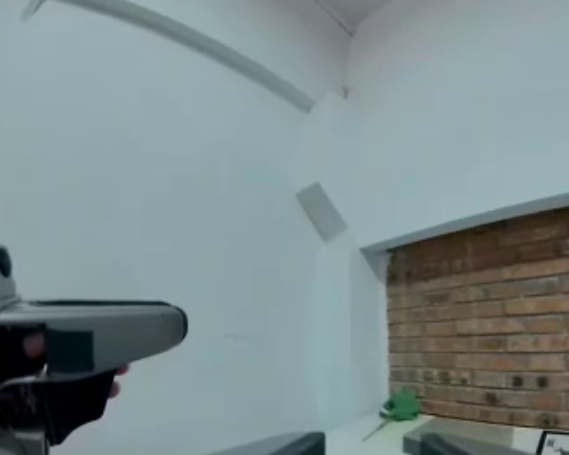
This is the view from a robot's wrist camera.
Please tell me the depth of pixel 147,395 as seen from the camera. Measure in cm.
Approximately 60.9 cm.
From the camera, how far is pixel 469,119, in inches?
Approximately 29.6 in.
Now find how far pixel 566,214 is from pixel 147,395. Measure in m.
Approximately 1.327 m.
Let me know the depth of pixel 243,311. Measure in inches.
Approximately 33.2 in.
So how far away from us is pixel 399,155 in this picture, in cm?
Approximately 97.3 cm.
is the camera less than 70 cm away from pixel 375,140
No.
